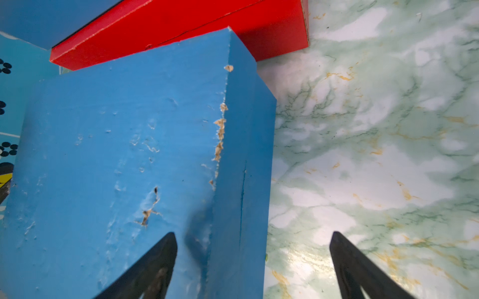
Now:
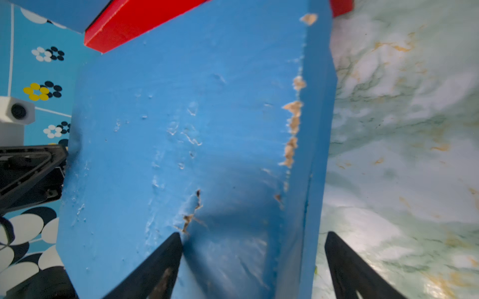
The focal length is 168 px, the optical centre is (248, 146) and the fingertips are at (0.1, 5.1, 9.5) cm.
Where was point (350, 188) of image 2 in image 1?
[317, 190]
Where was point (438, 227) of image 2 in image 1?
[381, 214]
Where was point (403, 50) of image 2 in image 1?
[346, 79]
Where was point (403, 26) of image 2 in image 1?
[344, 61]
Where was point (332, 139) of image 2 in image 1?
[299, 149]
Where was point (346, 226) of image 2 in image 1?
[315, 223]
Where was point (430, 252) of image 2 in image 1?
[377, 235]
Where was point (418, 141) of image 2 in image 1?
[362, 148]
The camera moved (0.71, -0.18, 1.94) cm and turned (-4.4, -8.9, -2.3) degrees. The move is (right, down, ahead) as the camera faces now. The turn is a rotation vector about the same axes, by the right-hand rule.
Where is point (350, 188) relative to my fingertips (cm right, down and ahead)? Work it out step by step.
In image 1: (317, 190)
Lens distortion: small
Without the rotation = (317, 190) rotated by (4.4, 8.9, 2.3) degrees = (346, 183)
Shift in y = 183 - 188 = -5 px, too small to triangulate
Estimated depth ≈ 15.4 cm
Right of the camera ≈ 9.4 cm
Down from the camera ≈ 3.7 cm
From the fingertips = (right, down, depth) - fingertips = (9.4, 3.7, 15.4) - (0.1, 5.1, 9.5) = (9.3, -1.4, 5.9) cm
Between the fingers? no
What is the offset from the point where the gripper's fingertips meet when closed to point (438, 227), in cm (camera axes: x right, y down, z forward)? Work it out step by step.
In image 1: (381, 214)
Lens distortion: small
Without the rotation = (381, 214) rotated by (4.4, 8.9, 2.3) degrees = (421, 215)
Shift in x = 421 - 438 = -17 px
Pixels from centre = 421 - 248 = 173 px
Depth = (focal length × move right - pixels from centre × move ahead) / shift = (168 × 0.71 - 173 × 1.94) / (-17) = (119.28 - 335.62) / (-17) = -216.34 / (-17) = 12.7 cm
Right of the camera ≈ 14.5 cm
Down from the camera ≈ 5.9 cm
From the fingertips = (right, down, depth) - fingertips = (14.5, 5.9, 12.7) - (0.1, 5.1, 9.5) = (14.4, 0.8, 3.2) cm
Between the fingers? no
